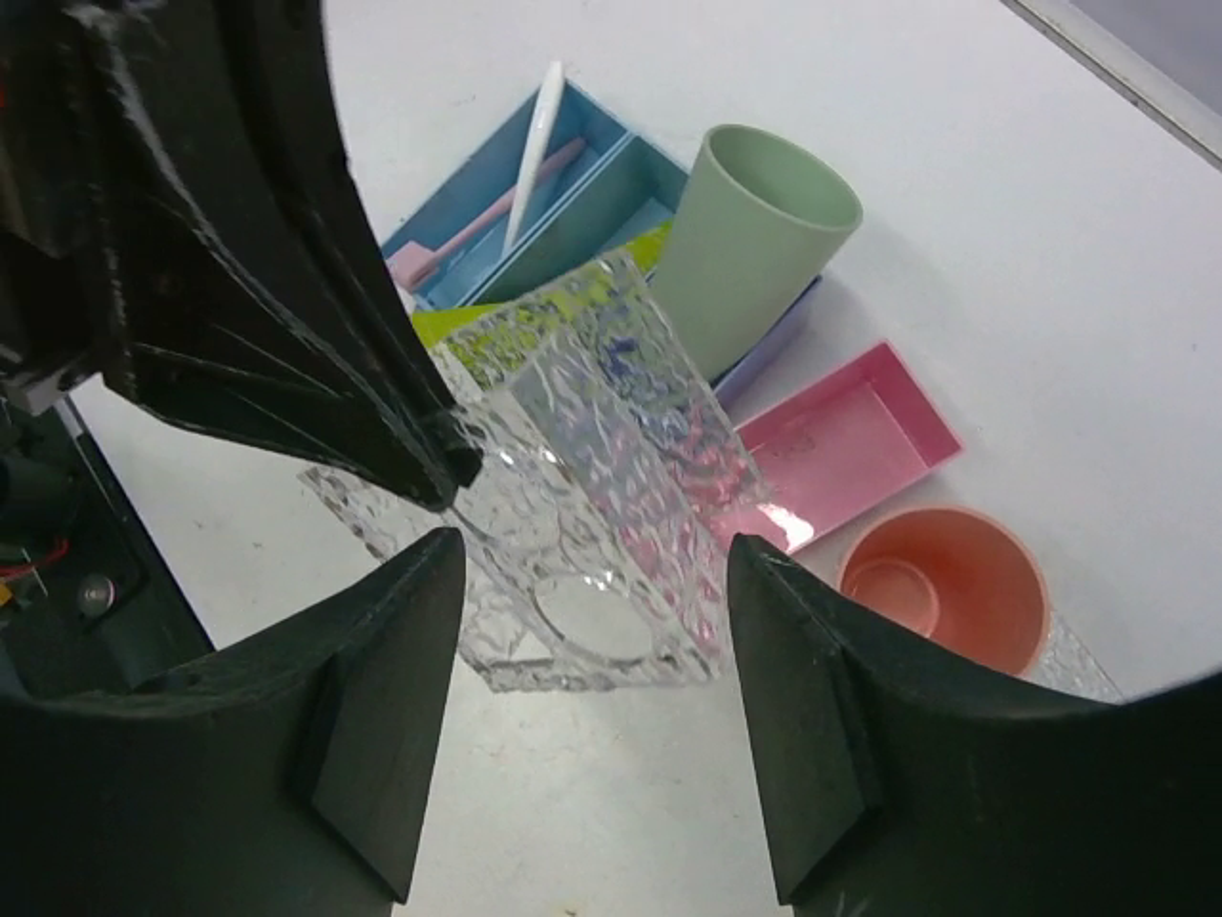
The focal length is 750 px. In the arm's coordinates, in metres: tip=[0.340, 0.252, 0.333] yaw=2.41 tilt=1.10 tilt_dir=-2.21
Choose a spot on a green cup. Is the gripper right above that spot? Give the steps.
Green cup: at (766, 214)
Where the gripper would land: (622, 565)
Error right in the image ≈ 0.045 m
Error up in the image ≈ 0.164 m
Image right, in the arm's axes = (cos(yaw), sin(yaw)) = (cos(2.41), sin(2.41)) = (-0.744, 0.668)
Image up, in the arm's axes = (-sin(yaw), cos(yaw)) = (-0.668, -0.744)
Move = error right × image right + error up × image up = 0.045 × (-0.744, 0.668) + 0.164 × (-0.668, -0.744) = (-0.143, -0.092) m
New position = tip + move = (0.340, 0.252) + (-0.143, -0.092) = (0.197, 0.160) m
Distance to move = √((-0.143)² + (-0.092)²) = 0.170 m
Lined up (within 0.02 m)? 0.170 ≥ 0.02, so no
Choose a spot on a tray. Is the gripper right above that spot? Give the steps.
Tray: at (860, 434)
Where the gripper would land: (622, 565)
Error right in the image ≈ 0.102 m
Error up in the image ≈ 0.100 m
Image right, in the arm's axes = (cos(yaw), sin(yaw)) = (cos(2.41), sin(2.41)) = (-0.744, 0.668)
Image up, in the arm's axes = (-sin(yaw), cos(yaw)) = (-0.668, -0.744)
Move = error right × image right + error up × image up = 0.102 × (-0.744, 0.668) + 0.100 × (-0.668, -0.744) = (-0.143, -0.006) m
New position = tip + move = (0.340, 0.252) + (-0.143, -0.006) = (0.197, 0.246) m
Distance to move = √((-0.143)² + (-0.006)²) = 0.143 m
Lined up (within 0.02 m)? 0.143 ≥ 0.02, so no
